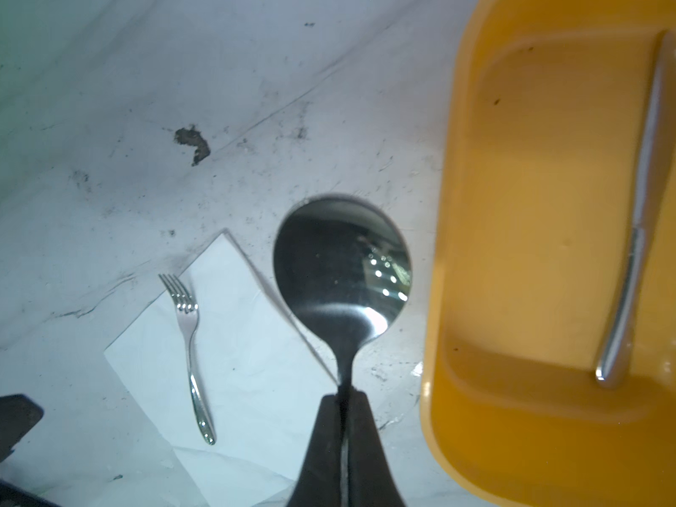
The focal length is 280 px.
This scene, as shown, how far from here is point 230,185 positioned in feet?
0.718

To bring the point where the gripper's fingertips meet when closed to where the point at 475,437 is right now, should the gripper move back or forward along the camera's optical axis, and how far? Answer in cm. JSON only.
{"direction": "forward", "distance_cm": 7.9}

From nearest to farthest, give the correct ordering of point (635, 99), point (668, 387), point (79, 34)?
point (635, 99), point (668, 387), point (79, 34)

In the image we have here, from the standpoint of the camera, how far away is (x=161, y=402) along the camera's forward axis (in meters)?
0.288

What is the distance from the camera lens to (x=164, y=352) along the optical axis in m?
0.271

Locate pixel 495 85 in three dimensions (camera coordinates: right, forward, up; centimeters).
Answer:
(9.1, 16.1, 9.1)

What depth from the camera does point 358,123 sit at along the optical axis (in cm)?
18.7

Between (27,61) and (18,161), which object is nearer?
(27,61)

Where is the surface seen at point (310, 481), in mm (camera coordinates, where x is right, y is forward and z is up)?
(-6, 62, -45)

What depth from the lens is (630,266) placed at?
0.164 m

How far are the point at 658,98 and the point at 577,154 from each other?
0.041m

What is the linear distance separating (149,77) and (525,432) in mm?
350

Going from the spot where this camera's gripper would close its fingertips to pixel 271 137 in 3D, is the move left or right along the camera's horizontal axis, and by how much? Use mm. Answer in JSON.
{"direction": "left", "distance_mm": 47}

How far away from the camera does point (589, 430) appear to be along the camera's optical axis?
17.8 cm

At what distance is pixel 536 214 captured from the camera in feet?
0.562

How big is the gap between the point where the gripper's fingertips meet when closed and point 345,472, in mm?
23

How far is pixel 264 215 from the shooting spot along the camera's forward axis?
0.218 metres

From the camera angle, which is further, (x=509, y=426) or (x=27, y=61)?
(x=27, y=61)

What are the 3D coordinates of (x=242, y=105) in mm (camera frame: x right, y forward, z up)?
(-69, 202, 100)

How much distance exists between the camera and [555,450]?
171mm

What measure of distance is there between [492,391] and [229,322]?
210 mm

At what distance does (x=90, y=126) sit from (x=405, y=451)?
0.363m

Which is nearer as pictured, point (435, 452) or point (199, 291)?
point (435, 452)

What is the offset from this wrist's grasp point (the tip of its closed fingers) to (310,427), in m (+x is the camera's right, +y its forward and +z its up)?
(-0.024, 0.155, -0.093)

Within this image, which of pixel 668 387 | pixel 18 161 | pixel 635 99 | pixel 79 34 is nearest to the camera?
pixel 635 99

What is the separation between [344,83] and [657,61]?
0.543 ft

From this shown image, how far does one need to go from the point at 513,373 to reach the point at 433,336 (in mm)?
103
